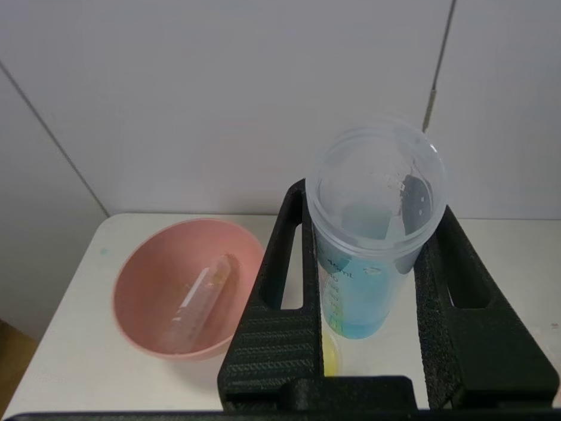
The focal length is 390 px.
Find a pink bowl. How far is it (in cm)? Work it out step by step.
Pixel: (168, 260)
Endpoints: (156, 355), (209, 219)
Apparent span = √((209 - 156)² + (355 - 219)²) = 146 px
Actual span ≈ 14.4 cm
Distance = focal length · actual span / apparent span = 390 · 14.4 / 146 = 38.5 cm
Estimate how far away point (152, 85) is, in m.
0.362
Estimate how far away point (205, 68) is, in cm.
34.8
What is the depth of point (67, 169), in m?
0.454
